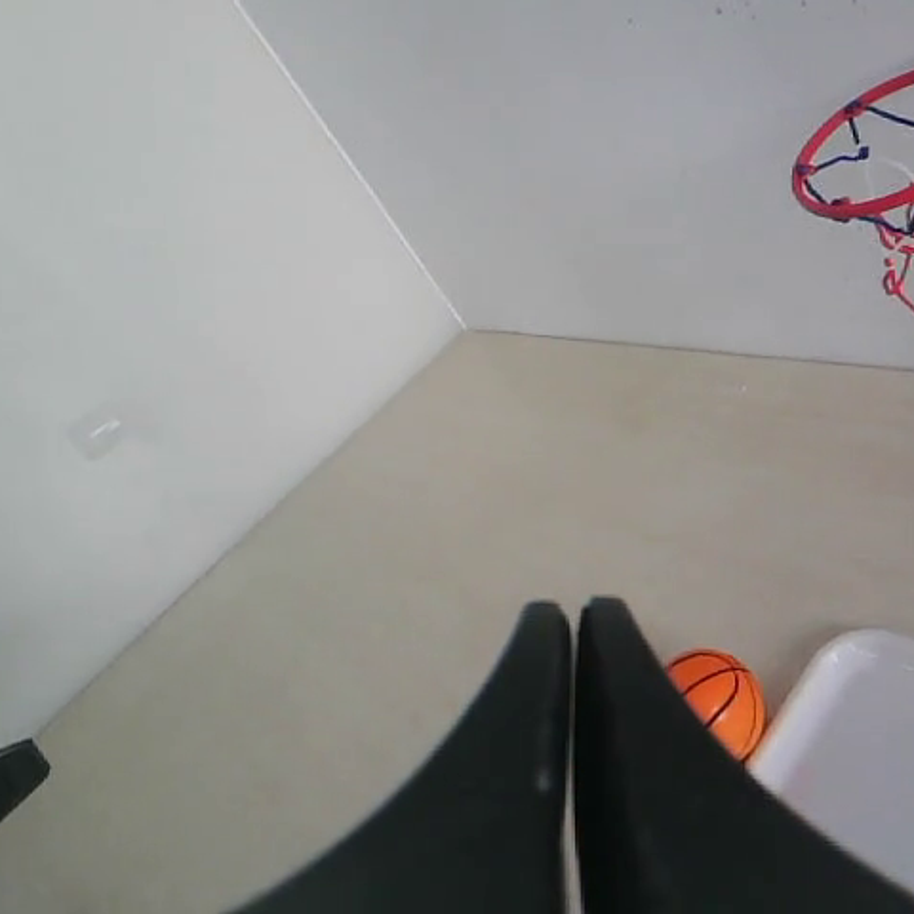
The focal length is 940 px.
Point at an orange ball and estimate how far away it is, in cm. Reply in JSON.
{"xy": [715, 680], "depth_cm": 50.2}
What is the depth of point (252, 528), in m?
1.04
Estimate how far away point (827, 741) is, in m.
0.48
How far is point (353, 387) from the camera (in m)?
1.11
